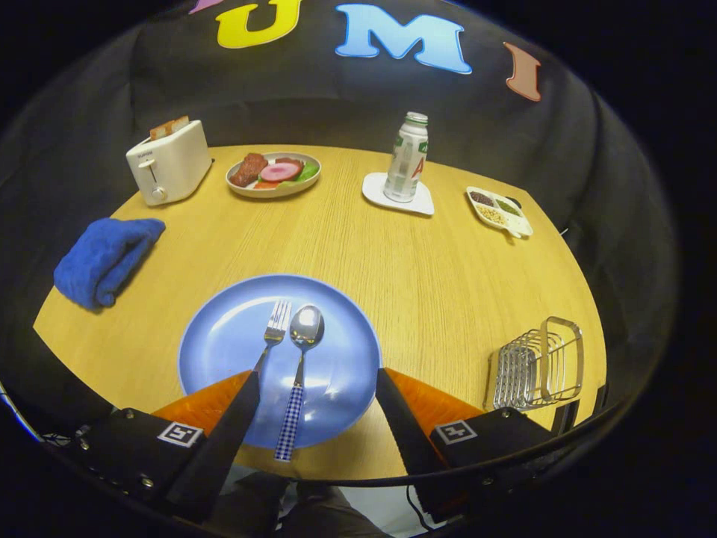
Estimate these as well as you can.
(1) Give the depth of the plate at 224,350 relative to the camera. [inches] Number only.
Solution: 8.5
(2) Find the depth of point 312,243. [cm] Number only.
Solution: 35.4
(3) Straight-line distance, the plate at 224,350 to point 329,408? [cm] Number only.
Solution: 12.9
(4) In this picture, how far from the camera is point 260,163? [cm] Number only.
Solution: 47.8
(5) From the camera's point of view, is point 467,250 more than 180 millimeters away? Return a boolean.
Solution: true
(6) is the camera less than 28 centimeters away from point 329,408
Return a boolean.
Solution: true
